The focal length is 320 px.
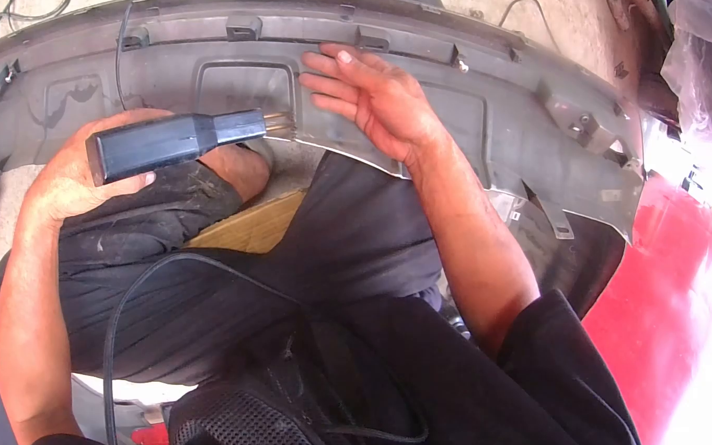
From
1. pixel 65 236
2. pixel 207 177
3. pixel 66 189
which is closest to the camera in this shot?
pixel 66 189

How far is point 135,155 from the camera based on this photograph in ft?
0.627

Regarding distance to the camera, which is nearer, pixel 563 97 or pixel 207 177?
pixel 563 97

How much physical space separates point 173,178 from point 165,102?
0.129 metres

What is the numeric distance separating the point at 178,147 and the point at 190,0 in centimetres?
18.0

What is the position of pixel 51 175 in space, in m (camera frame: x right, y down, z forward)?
(-0.247, -0.041, 0.172)

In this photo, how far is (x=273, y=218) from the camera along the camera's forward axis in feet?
1.631

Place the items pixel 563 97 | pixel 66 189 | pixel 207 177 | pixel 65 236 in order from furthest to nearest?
pixel 207 177
pixel 563 97
pixel 65 236
pixel 66 189

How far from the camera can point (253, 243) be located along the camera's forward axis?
0.499m

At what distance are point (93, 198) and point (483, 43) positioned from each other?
0.436m

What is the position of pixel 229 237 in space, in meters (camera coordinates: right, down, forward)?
(-0.197, 0.024, 0.473)

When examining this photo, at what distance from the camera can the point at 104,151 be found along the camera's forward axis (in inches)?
6.81

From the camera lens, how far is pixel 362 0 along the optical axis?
271 millimetres

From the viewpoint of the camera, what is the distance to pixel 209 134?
0.242m

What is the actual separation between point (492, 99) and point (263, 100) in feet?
0.950

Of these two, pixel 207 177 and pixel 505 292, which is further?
pixel 207 177

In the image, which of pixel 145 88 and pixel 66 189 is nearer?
pixel 66 189

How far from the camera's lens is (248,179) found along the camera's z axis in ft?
1.574

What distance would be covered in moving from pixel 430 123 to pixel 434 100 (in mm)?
97

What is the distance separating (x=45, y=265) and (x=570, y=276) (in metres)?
1.226

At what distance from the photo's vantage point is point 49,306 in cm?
18.0

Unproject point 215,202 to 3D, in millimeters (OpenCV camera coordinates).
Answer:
(-203, -30, 433)

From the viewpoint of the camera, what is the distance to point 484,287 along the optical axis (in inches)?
12.13
